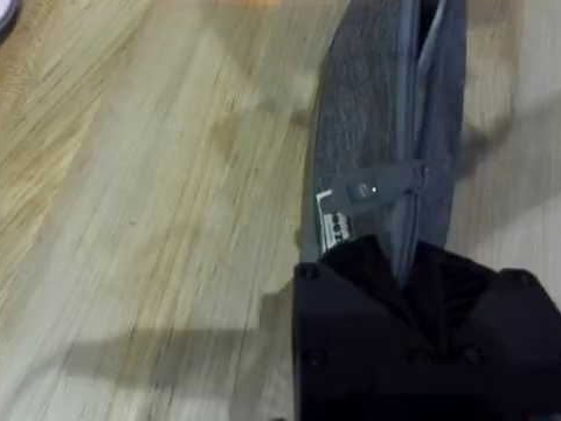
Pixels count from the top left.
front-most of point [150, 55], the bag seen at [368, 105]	bag seen at [368, 105]
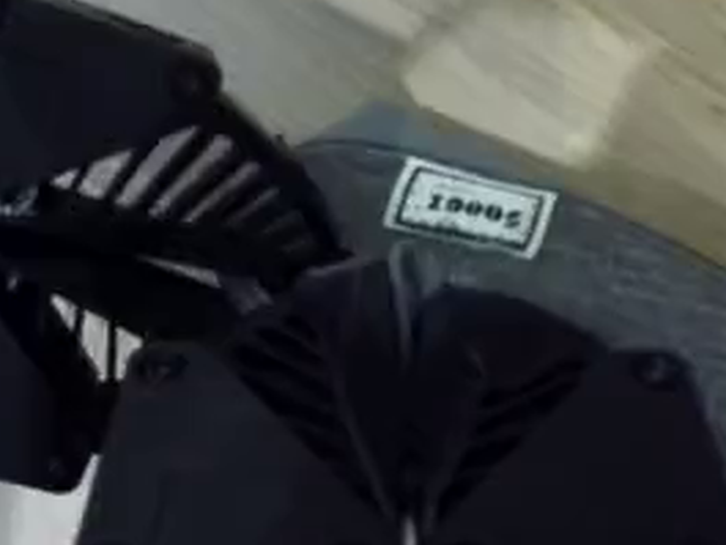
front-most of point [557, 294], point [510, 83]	point [557, 294]
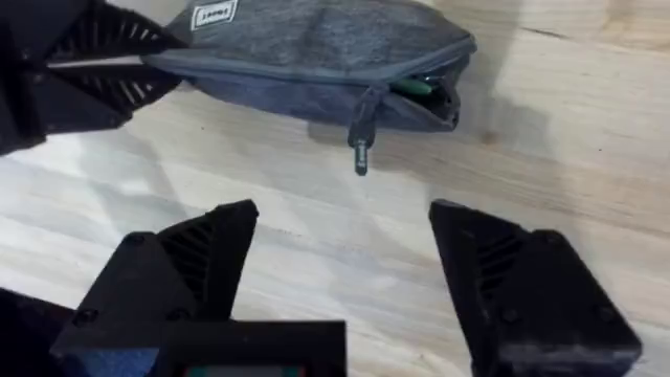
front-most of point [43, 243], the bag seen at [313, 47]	bag seen at [313, 47]
